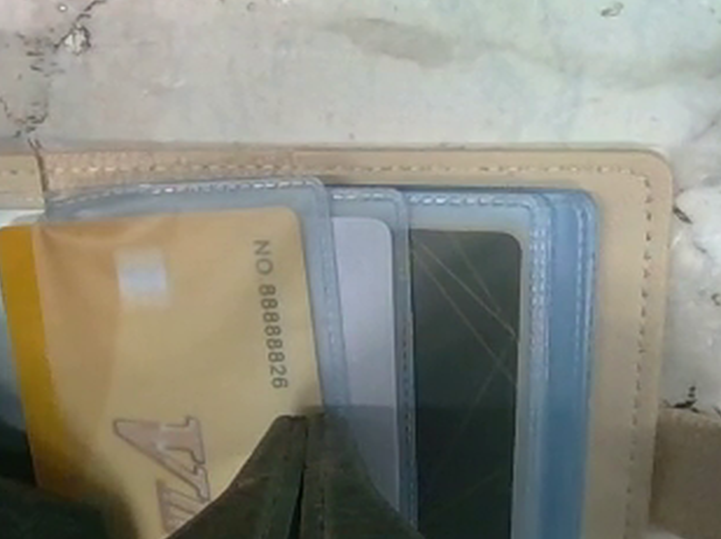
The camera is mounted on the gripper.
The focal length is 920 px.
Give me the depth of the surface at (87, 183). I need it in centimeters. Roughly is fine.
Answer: 16 centimeters
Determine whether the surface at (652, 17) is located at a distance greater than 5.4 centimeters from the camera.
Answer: yep
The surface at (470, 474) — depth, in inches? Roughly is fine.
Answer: 6 inches
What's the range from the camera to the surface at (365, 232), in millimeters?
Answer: 143 millimeters
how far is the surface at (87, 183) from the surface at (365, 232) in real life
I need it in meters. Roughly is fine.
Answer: 0.05 meters
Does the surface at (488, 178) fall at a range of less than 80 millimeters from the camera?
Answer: nope
